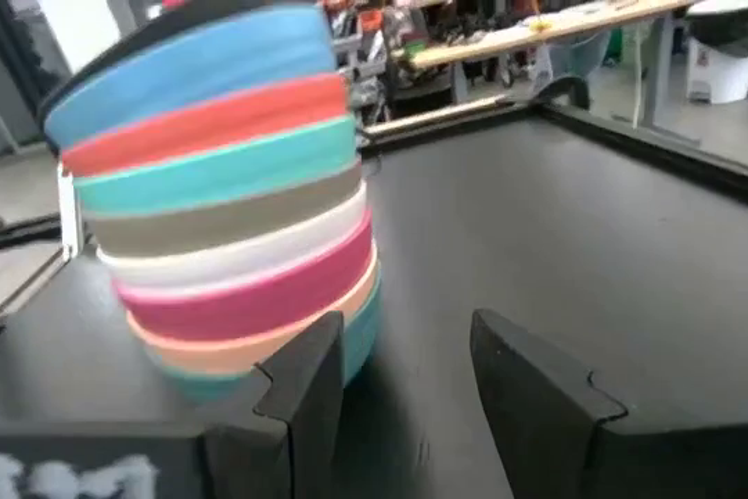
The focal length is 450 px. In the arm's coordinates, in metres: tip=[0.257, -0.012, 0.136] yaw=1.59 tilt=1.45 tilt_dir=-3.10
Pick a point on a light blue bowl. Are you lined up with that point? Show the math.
Light blue bowl: at (261, 47)
Spot straight below the gripper: below the picture
Gap right in the picture ≈ -0.036 m
Gap up in the picture ≈ 0.100 m
Picture right, in the arm's axes = (cos(yaw), sin(yaw)) = (cos(1.59), sin(1.59)) = (-0.019, 1.000)
Picture up, in the arm's axes = (-sin(yaw), cos(yaw)) = (-1.000, -0.019)
Move = gap right × picture right + gap up × picture up = -0.036 × (-0.019, 1.000) + 0.100 × (-1.000, -0.019) = (-0.099, -0.038) m
Goal = tip + move = (0.257, -0.012) + (-0.099, -0.038) = (0.158, -0.050) m
Length of the move = √((-0.099)² + (-0.038)²) = 0.106 m
Lined up (within 0.02 m)? 0.106 ≥ 0.02, so no
